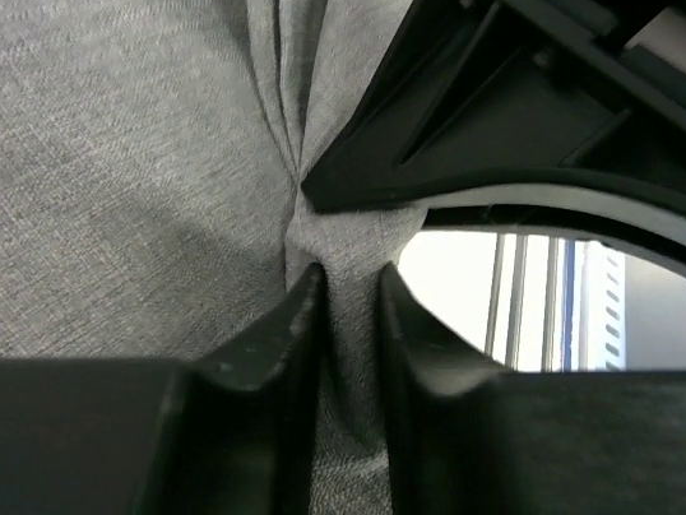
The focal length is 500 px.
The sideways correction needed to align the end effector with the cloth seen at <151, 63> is 5.6 centimetres to the left.
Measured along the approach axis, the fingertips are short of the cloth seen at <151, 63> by 4.2 centimetres.
